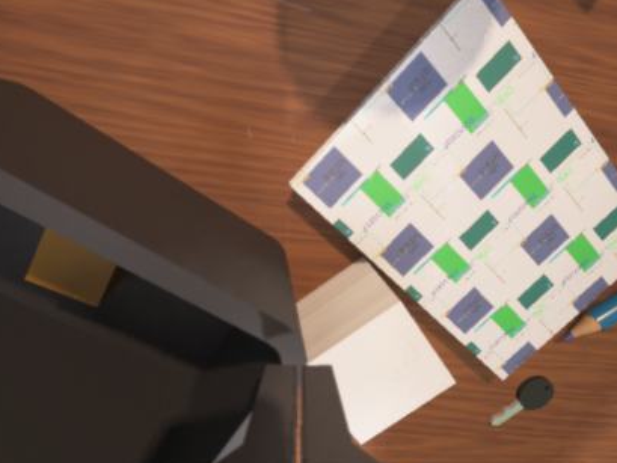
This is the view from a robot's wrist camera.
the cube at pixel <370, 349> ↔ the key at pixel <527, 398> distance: 16.1 centimeters
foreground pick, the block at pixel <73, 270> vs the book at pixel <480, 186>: the block
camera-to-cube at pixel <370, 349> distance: 13.9 centimeters
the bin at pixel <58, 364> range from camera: 14.7 centimeters
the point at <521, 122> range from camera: 16.2 centimeters
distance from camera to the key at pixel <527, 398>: 22.5 centimeters
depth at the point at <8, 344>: 14.1 centimeters
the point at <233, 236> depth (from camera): 13.4 centimeters
